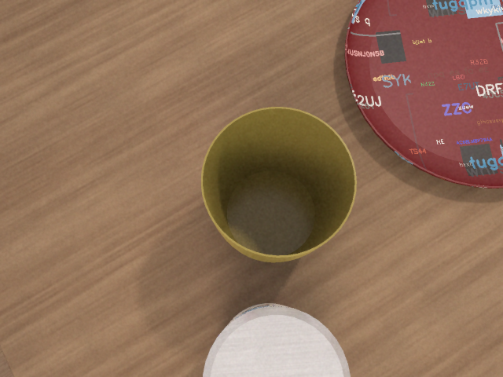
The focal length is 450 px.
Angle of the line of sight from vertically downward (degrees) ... 13
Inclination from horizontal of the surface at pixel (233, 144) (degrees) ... 88
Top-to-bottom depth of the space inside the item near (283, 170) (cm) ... 10.5
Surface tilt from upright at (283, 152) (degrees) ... 6
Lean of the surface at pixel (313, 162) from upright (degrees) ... 5
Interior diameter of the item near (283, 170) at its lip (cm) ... 8.3
